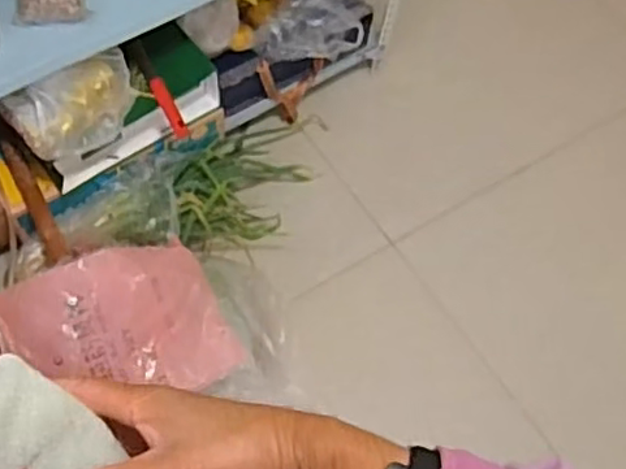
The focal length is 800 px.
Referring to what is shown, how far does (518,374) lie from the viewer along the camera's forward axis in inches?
62.68

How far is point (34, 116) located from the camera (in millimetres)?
1247

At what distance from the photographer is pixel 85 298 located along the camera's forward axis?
4.282ft

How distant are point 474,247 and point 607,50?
609 mm

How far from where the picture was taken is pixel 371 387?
154.7 centimetres

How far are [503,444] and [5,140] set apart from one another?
106.9 centimetres

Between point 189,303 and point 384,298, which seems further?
point 384,298

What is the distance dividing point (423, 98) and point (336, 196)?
320 millimetres

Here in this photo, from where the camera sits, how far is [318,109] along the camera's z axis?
5.848 feet

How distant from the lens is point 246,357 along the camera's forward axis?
1399 mm

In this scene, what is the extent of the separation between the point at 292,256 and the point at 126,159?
379mm

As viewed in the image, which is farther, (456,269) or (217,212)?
(456,269)

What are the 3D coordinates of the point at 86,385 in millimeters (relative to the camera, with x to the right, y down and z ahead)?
(-120, 80, 411)

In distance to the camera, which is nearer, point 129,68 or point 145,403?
point 145,403

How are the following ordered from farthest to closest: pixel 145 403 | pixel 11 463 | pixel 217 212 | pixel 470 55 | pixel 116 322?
pixel 470 55
pixel 217 212
pixel 116 322
pixel 145 403
pixel 11 463

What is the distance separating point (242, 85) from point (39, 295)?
0.593 meters

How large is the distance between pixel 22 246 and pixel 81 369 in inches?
10.45

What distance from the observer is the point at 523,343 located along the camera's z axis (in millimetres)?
1629

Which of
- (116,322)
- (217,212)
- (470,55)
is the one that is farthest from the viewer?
(470,55)

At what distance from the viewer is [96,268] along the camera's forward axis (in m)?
1.317

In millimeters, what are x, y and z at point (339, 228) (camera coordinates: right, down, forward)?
(47, -12, 1632)

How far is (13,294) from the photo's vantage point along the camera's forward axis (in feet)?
4.259

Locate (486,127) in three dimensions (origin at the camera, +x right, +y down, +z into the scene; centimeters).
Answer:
(35.6, -22.4, 175.7)
